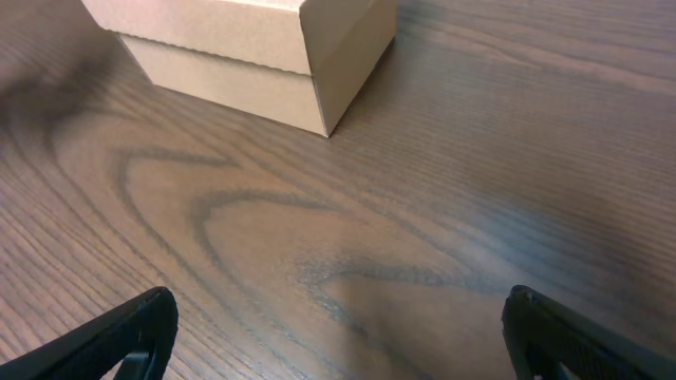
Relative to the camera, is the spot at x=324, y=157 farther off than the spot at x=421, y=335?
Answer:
yes
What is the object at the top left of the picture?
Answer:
A tan cardboard box
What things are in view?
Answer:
A cardboard box, a dark wooden surface and two black gripper fingers are in view.
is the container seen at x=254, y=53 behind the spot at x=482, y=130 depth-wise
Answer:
no
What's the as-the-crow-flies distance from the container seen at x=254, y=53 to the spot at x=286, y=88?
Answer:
The distance is about 32 mm.
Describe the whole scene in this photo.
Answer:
A plain tan cardboard box sits on a dark brown wooden surface with visible grain, and it is cut off by the top edge of the photo. Two black gripper fingers reach in from the bottom corners. The rest of the surface is empty, with some soft shadows across it.
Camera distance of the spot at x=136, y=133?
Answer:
Estimated at 292 mm.
